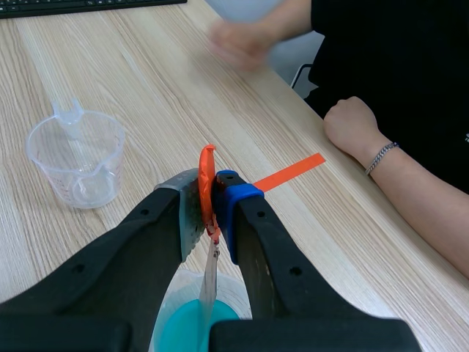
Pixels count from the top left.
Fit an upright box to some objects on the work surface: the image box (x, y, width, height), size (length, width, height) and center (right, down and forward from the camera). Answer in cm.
1. clear plastic measuring cup: [26, 100, 99, 109], [10.3, 8.9, 9.3], [-17.4, -2.1, 33.8] cm

